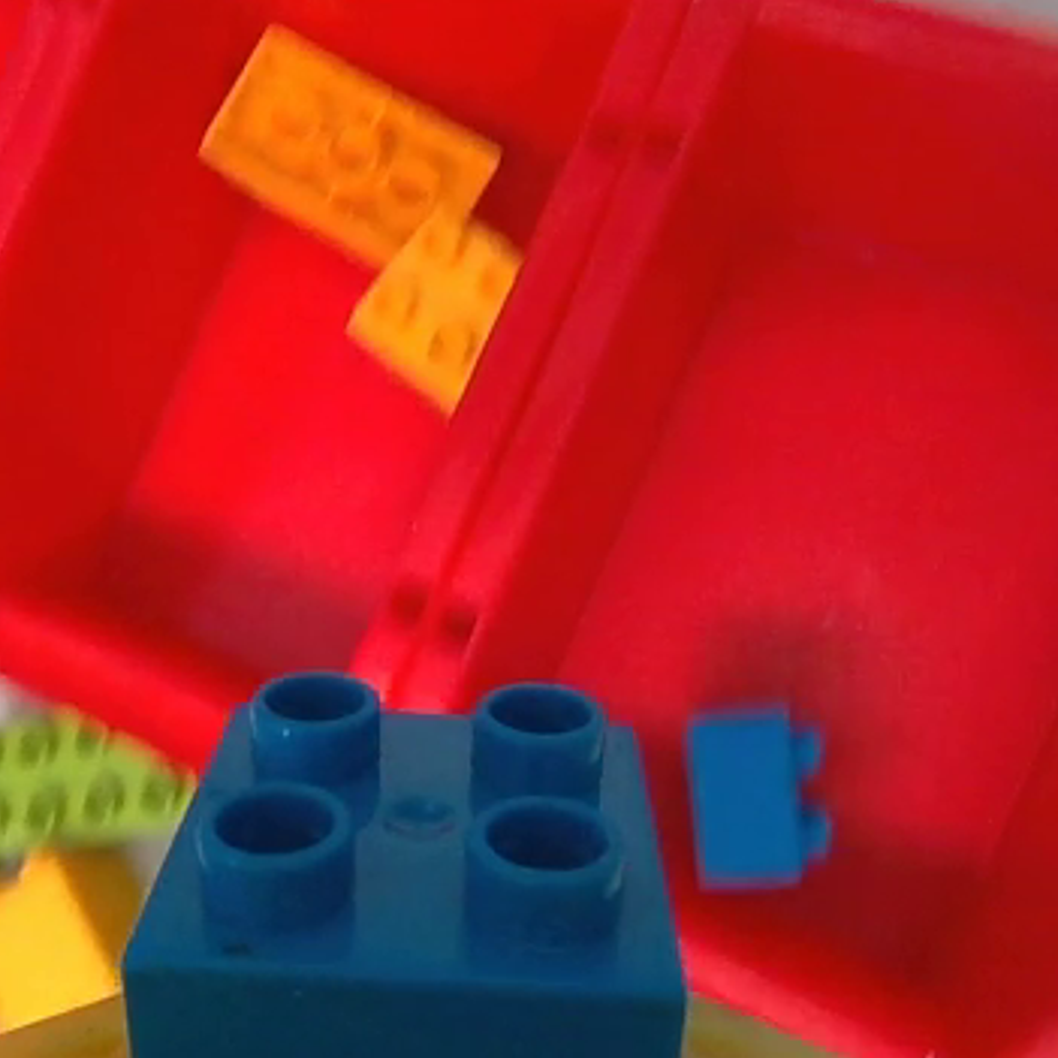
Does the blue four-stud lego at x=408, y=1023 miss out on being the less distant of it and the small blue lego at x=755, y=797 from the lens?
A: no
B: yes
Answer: A
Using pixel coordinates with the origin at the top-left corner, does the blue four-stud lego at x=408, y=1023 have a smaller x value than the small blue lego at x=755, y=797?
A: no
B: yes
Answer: B
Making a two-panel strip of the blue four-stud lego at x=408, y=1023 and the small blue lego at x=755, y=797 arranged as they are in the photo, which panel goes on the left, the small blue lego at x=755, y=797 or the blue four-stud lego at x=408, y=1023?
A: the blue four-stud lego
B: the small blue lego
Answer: A
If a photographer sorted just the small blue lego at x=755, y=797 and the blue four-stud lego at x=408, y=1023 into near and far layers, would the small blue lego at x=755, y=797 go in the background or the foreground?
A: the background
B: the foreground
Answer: A
